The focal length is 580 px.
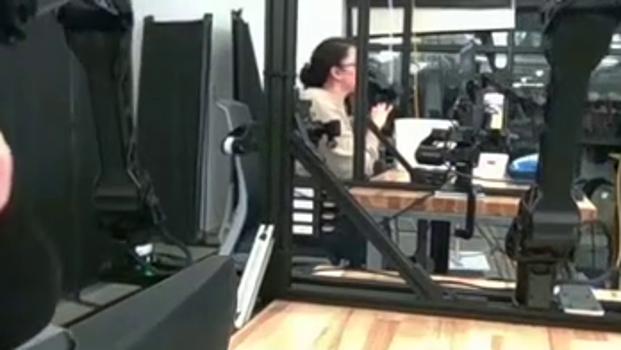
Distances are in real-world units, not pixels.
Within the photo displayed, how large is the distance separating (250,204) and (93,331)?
2.491ft

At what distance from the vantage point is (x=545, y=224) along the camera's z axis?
68.5 cm

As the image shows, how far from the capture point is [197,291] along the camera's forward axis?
0.304 feet

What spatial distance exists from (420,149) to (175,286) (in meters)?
1.90

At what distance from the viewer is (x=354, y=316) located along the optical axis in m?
0.76

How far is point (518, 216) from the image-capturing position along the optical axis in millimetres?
717

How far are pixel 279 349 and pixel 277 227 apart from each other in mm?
205

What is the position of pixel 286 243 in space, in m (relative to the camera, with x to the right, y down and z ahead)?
(-0.031, 0.097, 0.831)

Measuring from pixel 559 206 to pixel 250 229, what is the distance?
1.378 ft

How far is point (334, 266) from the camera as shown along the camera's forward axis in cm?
93.1

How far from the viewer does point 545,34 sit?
626mm

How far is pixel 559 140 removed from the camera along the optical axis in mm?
657

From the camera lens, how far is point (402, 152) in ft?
6.64

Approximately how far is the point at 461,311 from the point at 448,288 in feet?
0.20

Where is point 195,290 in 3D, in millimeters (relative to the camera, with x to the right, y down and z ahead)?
(-17, 18, 93)

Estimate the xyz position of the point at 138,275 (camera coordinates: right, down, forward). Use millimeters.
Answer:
(-255, 153, 918)

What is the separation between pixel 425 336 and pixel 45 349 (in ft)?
2.16

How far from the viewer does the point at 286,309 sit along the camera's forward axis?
795 mm
